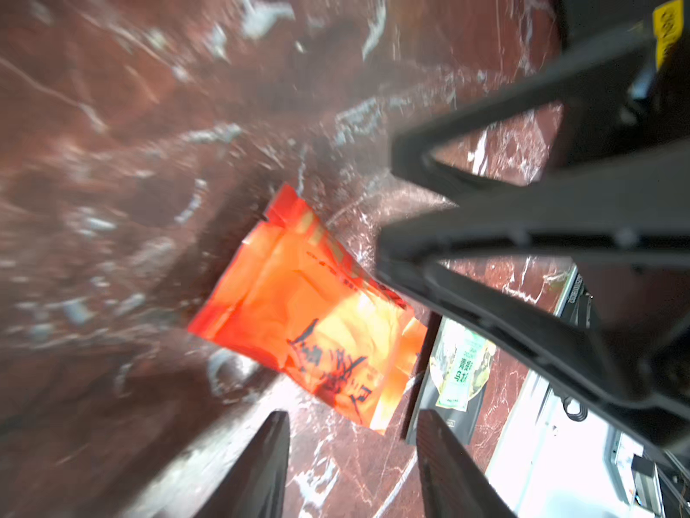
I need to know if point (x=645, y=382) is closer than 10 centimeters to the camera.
Yes
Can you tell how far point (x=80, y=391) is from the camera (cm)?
8.5 centimeters
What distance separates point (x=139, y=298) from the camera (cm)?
9.3 centimeters
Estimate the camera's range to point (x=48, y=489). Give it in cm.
8.2 centimeters
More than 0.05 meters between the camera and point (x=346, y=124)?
Yes
